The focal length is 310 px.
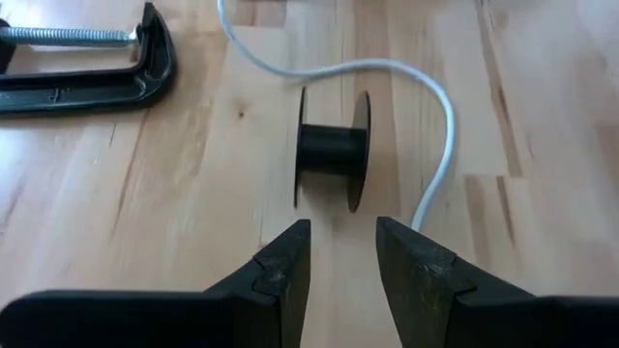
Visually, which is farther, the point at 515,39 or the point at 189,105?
the point at 515,39

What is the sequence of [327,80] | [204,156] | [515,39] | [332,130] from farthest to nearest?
[515,39] > [327,80] > [204,156] > [332,130]

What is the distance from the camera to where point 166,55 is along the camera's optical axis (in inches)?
9.03

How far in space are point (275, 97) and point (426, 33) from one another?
0.474ft

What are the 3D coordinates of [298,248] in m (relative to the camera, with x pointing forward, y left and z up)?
(0.079, 0.003, -0.018)

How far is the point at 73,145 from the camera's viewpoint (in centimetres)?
21.1

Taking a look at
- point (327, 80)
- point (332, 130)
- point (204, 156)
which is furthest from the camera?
point (327, 80)

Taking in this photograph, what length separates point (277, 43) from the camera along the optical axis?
256mm

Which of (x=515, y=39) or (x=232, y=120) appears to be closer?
(x=232, y=120)

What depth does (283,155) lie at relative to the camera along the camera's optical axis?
8.41 inches

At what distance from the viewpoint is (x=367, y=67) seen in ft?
0.82

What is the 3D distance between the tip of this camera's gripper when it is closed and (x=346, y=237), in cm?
8.5

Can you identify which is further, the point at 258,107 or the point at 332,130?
the point at 258,107

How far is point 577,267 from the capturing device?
189 millimetres

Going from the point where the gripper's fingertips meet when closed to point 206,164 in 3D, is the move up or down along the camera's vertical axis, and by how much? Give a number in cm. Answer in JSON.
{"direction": "up", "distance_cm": 2.7}

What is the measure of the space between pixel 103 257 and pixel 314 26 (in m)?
0.23

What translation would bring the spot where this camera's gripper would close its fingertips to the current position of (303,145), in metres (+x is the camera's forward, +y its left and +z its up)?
(0.067, 0.015, 0.036)

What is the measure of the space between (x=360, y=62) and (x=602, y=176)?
190 millimetres

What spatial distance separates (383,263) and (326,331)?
0.10 meters

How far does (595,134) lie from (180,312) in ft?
0.99

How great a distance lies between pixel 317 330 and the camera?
0.17 meters

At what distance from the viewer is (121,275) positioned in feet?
0.58

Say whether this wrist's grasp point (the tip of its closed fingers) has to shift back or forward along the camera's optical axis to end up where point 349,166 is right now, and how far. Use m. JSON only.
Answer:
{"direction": "forward", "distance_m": 0.066}

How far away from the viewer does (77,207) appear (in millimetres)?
194

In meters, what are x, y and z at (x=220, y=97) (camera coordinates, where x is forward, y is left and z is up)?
(0.232, 0.068, 0.059)

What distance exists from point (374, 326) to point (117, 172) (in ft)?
0.61

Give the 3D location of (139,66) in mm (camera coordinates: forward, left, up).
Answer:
(219, 121, 78)
